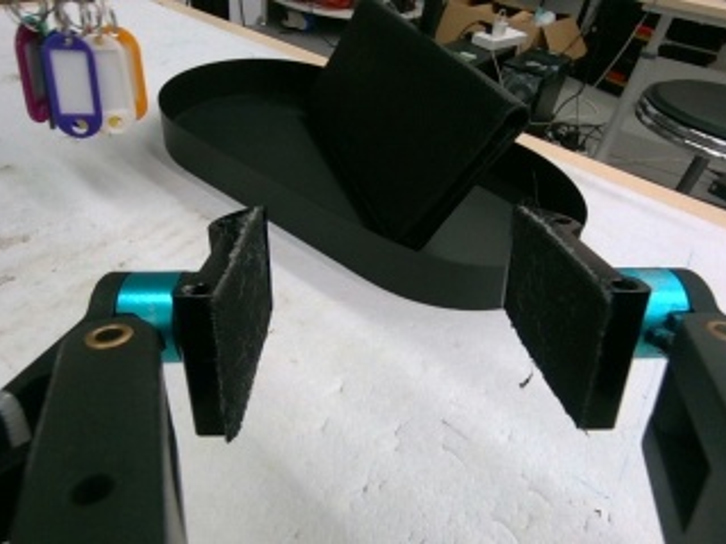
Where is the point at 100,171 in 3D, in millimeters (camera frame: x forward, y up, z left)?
(301, 63, 163)

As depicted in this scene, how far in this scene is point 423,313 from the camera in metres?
0.24

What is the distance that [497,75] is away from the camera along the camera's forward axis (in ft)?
5.37

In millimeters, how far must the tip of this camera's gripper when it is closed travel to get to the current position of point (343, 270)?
147

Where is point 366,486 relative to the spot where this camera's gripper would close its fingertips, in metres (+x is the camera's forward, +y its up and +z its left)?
(0.060, -0.069, 0.004)

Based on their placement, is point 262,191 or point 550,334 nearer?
point 550,334

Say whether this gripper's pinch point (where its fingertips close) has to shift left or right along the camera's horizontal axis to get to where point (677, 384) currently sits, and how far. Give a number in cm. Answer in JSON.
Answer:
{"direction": "right", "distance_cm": 4.1}

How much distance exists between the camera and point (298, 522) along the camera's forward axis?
0.16 metres

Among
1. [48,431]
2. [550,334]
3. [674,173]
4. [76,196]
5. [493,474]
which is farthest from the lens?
[674,173]

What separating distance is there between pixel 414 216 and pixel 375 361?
0.278 ft

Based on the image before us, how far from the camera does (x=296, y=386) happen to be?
201 mm

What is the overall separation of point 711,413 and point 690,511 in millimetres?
16

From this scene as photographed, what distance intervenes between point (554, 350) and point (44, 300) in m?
0.22

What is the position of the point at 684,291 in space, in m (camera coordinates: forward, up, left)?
(0.084, -0.003, -0.054)

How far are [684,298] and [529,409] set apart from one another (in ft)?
0.44

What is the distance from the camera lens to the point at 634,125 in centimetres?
218.1

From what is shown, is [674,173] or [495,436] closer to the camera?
[495,436]

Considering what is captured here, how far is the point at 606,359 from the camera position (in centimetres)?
8.0

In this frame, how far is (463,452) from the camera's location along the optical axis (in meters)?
0.19

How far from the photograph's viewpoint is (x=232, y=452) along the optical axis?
17.6cm

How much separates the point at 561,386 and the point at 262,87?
38.1 cm

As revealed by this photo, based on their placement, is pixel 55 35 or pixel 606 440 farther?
pixel 55 35

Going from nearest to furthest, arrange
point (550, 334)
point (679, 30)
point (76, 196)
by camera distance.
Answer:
point (550, 334), point (76, 196), point (679, 30)

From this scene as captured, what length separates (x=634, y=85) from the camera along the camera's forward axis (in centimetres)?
152.6

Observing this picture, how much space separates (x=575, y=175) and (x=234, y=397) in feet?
1.16

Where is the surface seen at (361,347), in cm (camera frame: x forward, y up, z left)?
(22.0, -3.4, 0.1)

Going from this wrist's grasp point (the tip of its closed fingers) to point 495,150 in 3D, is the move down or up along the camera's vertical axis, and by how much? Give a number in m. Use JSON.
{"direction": "up", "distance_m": 0.066}
